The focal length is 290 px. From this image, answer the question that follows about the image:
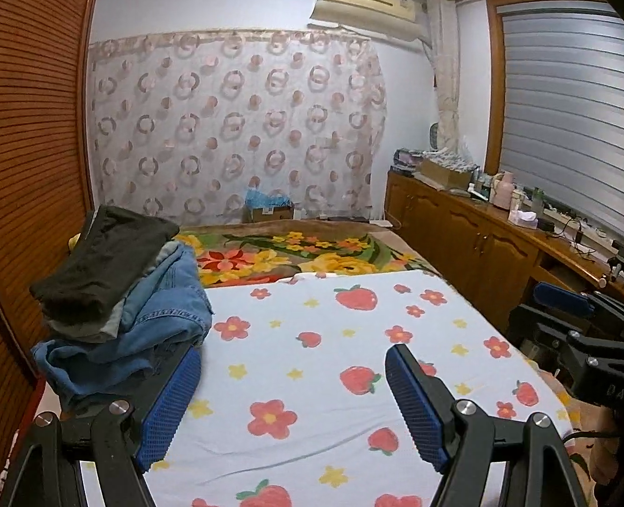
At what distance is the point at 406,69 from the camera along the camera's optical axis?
1965 mm

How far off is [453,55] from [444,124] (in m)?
0.609

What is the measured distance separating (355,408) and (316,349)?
10.9 cm

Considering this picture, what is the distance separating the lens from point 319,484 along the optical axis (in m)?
0.207

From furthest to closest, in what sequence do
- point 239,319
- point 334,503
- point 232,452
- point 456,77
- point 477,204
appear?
1. point 456,77
2. point 477,204
3. point 239,319
4. point 232,452
5. point 334,503

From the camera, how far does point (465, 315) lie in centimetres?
47.3

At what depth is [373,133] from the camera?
2.125 m

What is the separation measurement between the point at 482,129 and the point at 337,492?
228.7 centimetres

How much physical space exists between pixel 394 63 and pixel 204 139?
1.612 m

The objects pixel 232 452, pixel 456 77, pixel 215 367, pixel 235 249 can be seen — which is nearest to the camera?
pixel 232 452

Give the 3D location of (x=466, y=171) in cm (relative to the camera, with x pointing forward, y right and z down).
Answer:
(175.0, 107.2, -57.9)

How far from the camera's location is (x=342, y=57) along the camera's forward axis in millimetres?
1821

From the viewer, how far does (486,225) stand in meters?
1.419

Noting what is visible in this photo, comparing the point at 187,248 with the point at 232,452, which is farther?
the point at 187,248

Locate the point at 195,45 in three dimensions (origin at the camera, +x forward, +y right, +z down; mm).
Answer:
(1517, -766, -1469)

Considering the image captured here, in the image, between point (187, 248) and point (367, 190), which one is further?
point (367, 190)

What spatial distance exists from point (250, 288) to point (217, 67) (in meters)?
1.848

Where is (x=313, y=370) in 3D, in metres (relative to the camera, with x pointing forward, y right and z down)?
(0.346, 0.003, 0.148)

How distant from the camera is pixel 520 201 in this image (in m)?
1.426

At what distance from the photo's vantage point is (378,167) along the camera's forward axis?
2260 millimetres

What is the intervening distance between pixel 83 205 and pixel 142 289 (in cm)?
103.8

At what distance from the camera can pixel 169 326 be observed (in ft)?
0.825

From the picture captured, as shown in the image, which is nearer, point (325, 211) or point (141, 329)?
point (141, 329)
